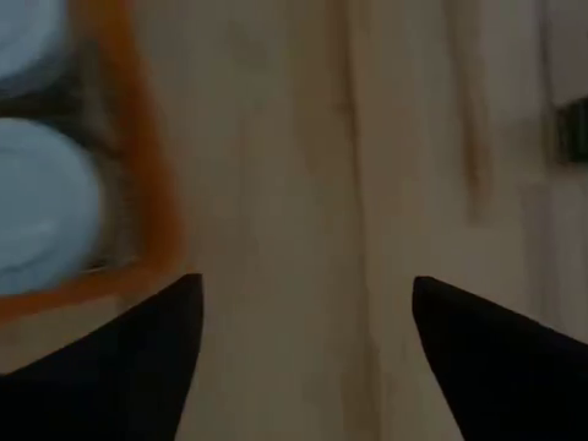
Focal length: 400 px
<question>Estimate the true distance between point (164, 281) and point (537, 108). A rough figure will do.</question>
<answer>approx. 27cm</answer>
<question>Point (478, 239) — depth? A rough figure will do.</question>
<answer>approx. 26cm</answer>
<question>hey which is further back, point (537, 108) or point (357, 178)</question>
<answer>point (537, 108)</answer>
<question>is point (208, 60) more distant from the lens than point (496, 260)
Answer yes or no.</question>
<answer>no</answer>
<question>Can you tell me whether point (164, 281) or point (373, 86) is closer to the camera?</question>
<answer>point (164, 281)</answer>
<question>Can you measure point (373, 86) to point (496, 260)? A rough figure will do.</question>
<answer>approx. 14cm</answer>
